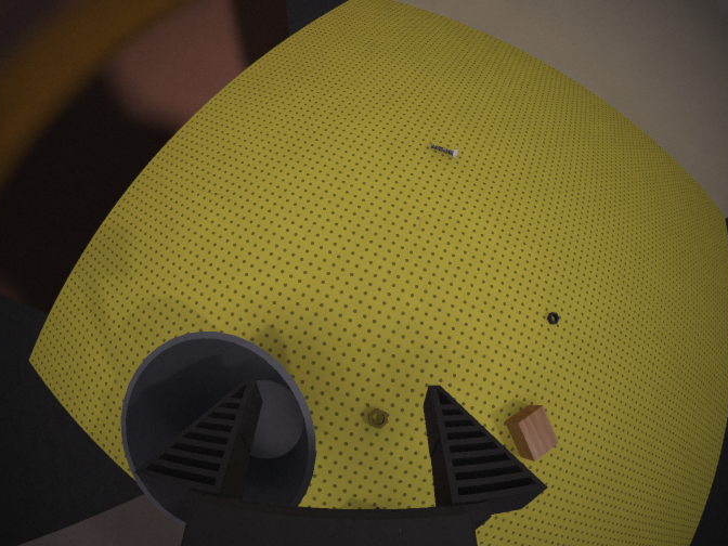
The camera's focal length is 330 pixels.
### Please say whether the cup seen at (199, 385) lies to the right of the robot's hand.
No

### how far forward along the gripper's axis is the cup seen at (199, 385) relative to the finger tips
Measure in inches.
Approx. 1.1 inches

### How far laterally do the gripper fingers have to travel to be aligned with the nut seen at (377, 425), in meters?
0.018 meters right

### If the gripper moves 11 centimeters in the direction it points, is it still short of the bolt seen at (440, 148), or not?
Yes

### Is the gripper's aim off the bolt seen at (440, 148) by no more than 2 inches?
No

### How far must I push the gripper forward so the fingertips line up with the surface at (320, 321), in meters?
Approx. 0.107 meters

